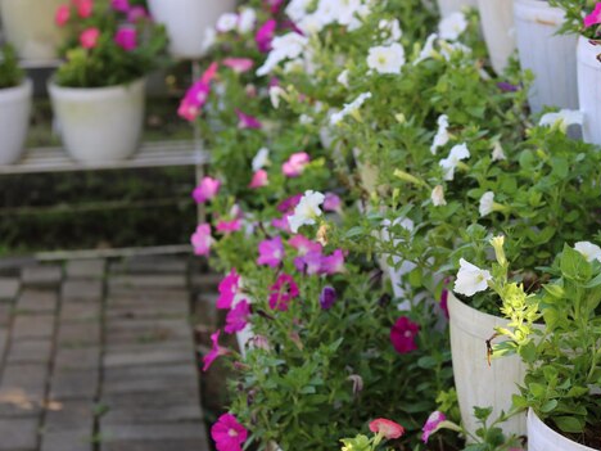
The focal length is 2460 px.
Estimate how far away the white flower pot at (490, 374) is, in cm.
340.5
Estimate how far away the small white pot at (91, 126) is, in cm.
625.7
